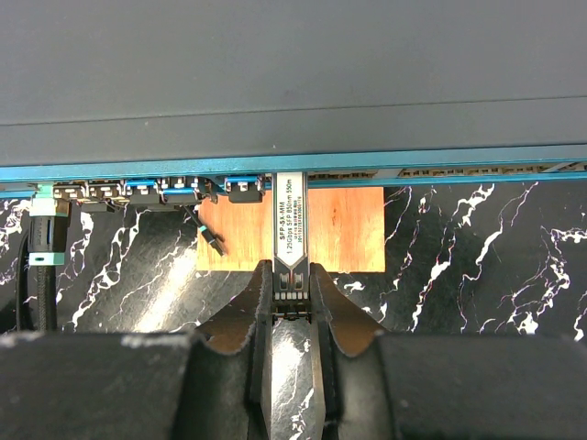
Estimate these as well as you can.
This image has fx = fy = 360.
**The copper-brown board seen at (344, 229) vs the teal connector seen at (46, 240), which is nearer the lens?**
The teal connector.

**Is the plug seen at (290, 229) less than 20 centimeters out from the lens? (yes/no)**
Yes.

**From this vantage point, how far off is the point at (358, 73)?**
Approx. 12.2 centimeters.

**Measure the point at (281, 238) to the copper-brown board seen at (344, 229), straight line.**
Approx. 30.0 centimeters.

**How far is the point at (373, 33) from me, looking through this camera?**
Approx. 12.4 centimeters.

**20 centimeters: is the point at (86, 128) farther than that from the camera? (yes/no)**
No.

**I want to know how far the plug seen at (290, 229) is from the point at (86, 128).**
Approx. 8.1 centimeters.

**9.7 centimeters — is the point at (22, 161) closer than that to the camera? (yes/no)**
No.

